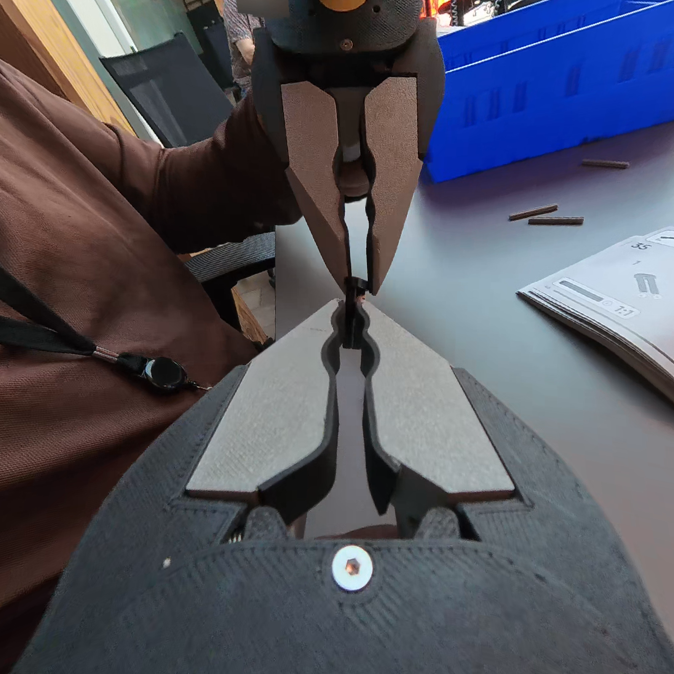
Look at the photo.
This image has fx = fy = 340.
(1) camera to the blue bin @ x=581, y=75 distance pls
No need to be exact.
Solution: 296 mm
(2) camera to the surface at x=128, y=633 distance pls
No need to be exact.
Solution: 45 mm
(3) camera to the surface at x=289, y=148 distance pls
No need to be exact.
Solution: 157 mm
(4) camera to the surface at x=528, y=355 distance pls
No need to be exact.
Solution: 197 mm
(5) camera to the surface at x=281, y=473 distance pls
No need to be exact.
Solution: 67 mm
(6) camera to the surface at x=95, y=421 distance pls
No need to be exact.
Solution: 229 mm
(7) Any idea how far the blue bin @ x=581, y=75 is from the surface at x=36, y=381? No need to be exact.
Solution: 490 mm
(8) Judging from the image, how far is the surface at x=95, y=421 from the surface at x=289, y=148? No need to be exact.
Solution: 209 mm
